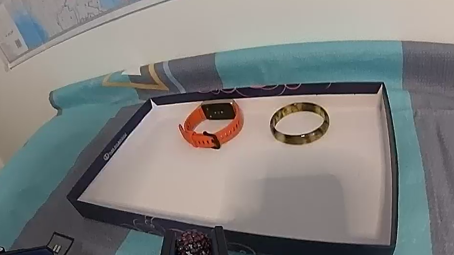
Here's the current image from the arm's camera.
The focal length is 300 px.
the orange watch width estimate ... 2.7 inches
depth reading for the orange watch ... 13.3 inches
